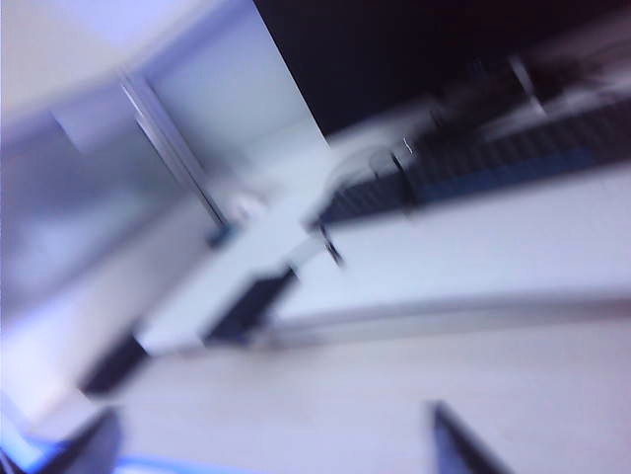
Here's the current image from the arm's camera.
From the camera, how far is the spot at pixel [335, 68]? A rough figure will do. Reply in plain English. The z-distance from the camera to the spot at pixel [335, 68] is 0.70 meters.
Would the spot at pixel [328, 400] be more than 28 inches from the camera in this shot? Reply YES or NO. NO
